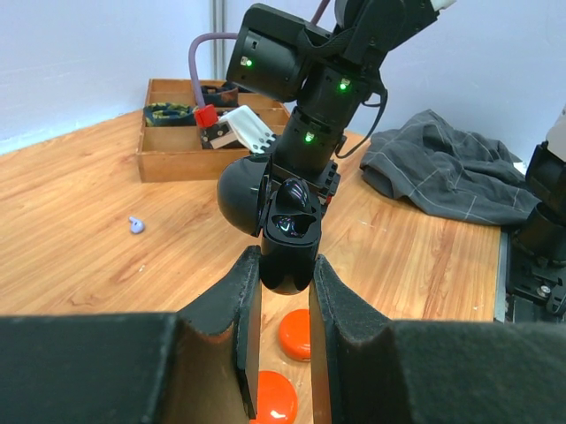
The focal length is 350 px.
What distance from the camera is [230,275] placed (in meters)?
0.112

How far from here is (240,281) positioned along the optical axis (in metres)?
0.105

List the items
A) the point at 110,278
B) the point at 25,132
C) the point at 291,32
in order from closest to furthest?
the point at 291,32, the point at 110,278, the point at 25,132

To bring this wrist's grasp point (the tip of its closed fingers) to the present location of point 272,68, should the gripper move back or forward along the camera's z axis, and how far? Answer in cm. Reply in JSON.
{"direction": "forward", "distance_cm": 14.4}

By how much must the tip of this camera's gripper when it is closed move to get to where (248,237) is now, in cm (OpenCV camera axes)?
(-4.9, 0.9, 28.4)

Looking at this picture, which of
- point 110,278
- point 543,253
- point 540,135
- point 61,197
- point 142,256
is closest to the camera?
point 110,278

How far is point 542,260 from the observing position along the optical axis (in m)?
0.432

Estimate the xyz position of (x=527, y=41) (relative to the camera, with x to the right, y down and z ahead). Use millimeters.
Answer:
(418, -303, 597)

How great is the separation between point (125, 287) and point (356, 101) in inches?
11.58

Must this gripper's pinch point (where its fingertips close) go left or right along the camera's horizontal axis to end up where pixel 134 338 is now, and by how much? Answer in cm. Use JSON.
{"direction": "left", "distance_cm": 1.7}

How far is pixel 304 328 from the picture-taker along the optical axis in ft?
1.023

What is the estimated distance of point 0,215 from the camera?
16.55 inches

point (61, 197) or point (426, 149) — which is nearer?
point (61, 197)

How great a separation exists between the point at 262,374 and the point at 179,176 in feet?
1.099

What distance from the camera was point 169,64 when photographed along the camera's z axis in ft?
2.583

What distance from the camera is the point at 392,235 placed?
1.531ft

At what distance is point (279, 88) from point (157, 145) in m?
0.334

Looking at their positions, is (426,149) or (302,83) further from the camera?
(426,149)

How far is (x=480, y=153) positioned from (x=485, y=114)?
0.125m

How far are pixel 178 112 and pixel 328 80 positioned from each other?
1.218ft

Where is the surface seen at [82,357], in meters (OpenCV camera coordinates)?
(-0.020, 0.014, 0.034)

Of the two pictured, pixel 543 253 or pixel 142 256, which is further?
pixel 543 253

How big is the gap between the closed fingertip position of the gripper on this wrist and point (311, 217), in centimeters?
3.4

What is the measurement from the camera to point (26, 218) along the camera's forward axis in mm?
419

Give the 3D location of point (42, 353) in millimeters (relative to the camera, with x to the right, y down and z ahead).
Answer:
(-23, 13, 32)

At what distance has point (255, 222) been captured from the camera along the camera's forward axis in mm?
109

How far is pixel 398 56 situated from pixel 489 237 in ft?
1.393
